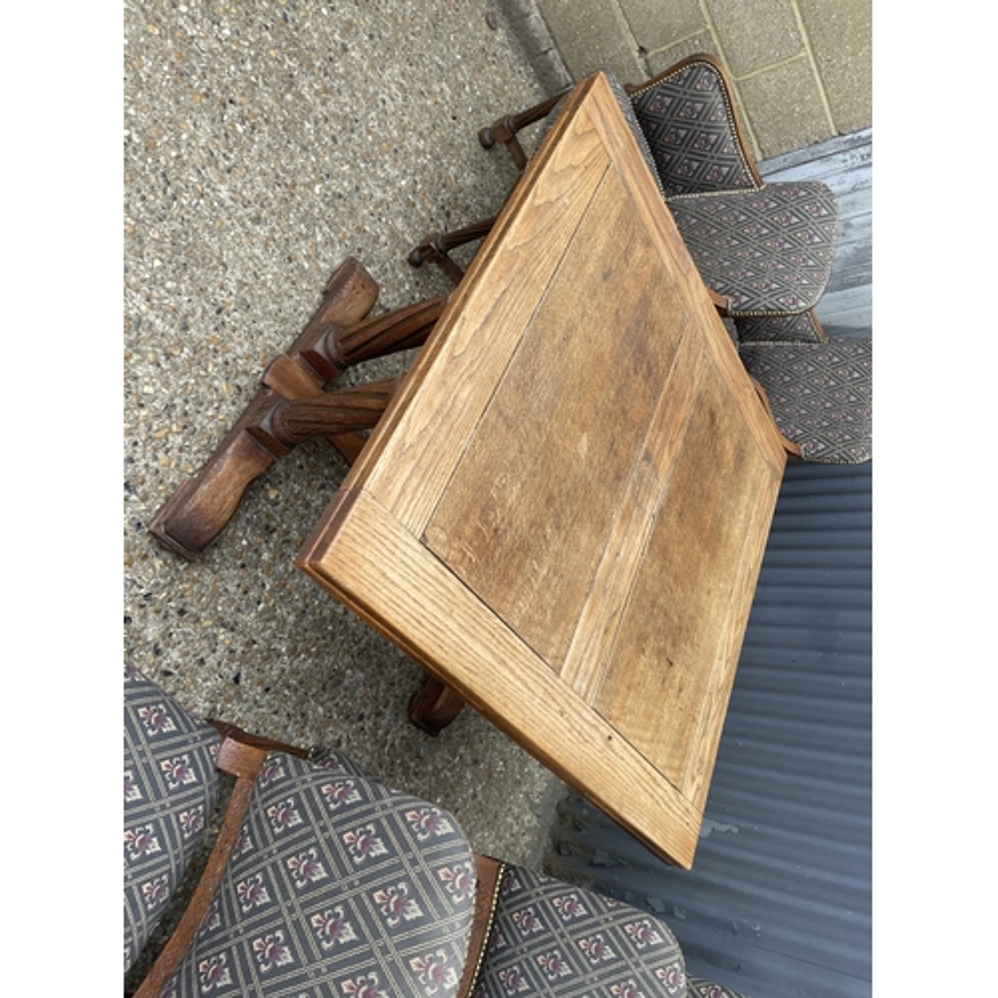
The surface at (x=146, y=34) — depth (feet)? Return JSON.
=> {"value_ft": 6.3}
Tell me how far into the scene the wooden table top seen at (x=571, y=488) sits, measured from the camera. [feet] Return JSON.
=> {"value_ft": 5.4}
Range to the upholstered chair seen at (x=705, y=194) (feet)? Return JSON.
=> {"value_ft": 8.0}
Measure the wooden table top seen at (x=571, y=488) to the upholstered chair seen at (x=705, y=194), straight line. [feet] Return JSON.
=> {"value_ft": 3.4}
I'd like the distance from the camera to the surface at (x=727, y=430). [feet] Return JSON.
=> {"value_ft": 6.6}
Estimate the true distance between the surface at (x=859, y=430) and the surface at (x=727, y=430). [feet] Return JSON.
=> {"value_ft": 1.7}
